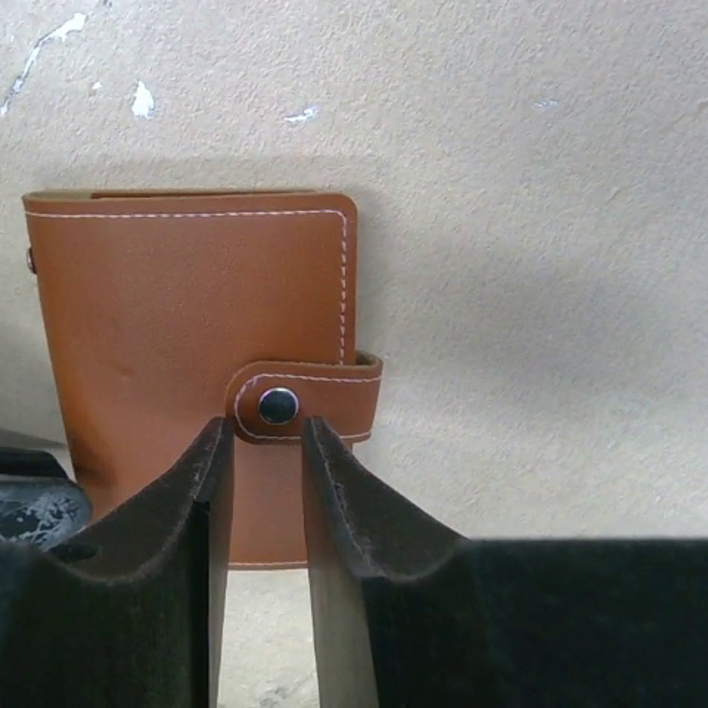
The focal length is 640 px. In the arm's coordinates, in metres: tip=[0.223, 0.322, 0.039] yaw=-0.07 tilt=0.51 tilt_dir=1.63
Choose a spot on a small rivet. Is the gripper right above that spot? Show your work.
Small rivet: at (276, 404)
Spot straight below the gripper: (270, 404)
Error right in the picture ≈ 0.001 m
Error up in the picture ≈ 0.000 m
Picture right, in the arm's axes = (cos(yaw), sin(yaw)) = (cos(-0.07), sin(-0.07)) = (0.998, -0.070)
Picture up, in the arm's axes = (-sin(yaw), cos(yaw)) = (0.070, 0.998)
Move = error right × picture right + error up × picture up = 0.001 × (0.998, -0.070) + 0.000 × (0.070, 0.998) = (0.001, 0.000) m
Target = tip + move = (0.223, 0.322) + (0.001, 0.000) = (0.224, 0.322) m
Distance to move = √(0.001² + 0.000²) = 0.001 m
Lined up (within 0.02 m)? 0.001 < 0.02, so yes
